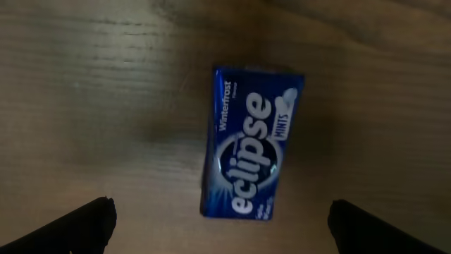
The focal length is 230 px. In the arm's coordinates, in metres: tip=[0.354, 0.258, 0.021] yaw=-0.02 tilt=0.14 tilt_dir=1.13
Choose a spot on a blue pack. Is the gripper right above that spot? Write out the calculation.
Blue pack: at (256, 94)
Spot straight below the gripper: (224, 187)
Offset right in the image ≈ 0.012 m
Offset up in the image ≈ 0.043 m
Image right, in the arm's axes = (cos(yaw), sin(yaw)) = (cos(-0.02), sin(-0.02)) = (1.000, -0.020)
Image up, in the arm's axes = (-sin(yaw), cos(yaw)) = (0.020, 1.000)
Move = offset right × image right + offset up × image up = 0.012 × (1.000, -0.020) + 0.043 × (0.020, 1.000) = (0.013, 0.043) m
Target = tip + move = (0.354, 0.258) + (0.013, 0.043) = (0.367, 0.301) m
Length of the move = √(0.013² + 0.043²) = 0.045 m
Lined up (within 0.02 m)? 0.045 ≥ 0.02, so no
